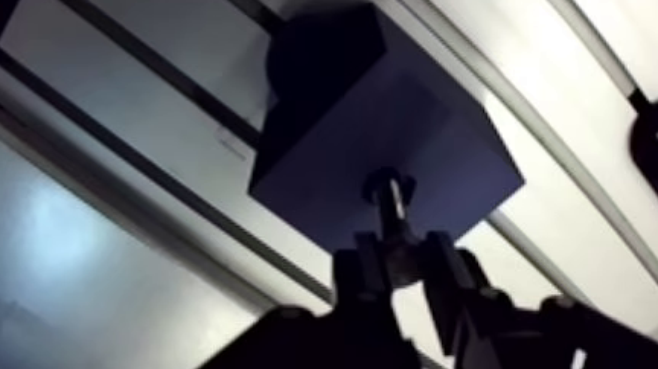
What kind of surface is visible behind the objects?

A pale surface with parallel strips.

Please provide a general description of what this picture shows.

A dark gripper is positioned at a dark, bluish, box-shaped object with a short metallic post, in front of a pale surface crossed by parallel strips.

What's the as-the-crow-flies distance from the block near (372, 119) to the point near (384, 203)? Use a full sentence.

Taking depth into account, the block near (372, 119) and the point near (384, 203) are 1.1 inches apart.

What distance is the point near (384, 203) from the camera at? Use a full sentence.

Along the camera's viewing axis, the point near (384, 203) is 7.8 inches out.

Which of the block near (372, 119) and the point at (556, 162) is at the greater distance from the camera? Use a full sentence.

When the block near (372, 119) and the point at (556, 162) are compared by camera distance, the farther is the point at (556, 162).

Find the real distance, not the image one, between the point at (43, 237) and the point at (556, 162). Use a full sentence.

distance from the point at (43, 237) to the point at (556, 162) is roughly 11.0 inches

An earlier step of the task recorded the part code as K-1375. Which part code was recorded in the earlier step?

The recorded part code was K-1375.

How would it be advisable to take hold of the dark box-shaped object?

Grip its protruding post securely.

